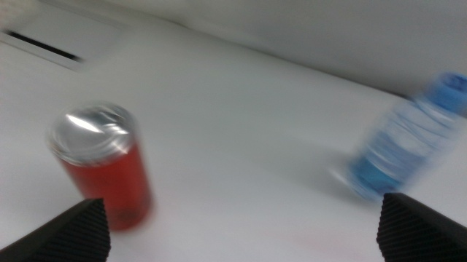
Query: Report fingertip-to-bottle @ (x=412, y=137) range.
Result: 24.5 centimetres
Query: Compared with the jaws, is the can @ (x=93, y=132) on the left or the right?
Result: Left
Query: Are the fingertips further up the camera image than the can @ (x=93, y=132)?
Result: No
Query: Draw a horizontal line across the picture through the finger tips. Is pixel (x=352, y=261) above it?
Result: No
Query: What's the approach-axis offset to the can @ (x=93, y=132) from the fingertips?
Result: 13.0 centimetres
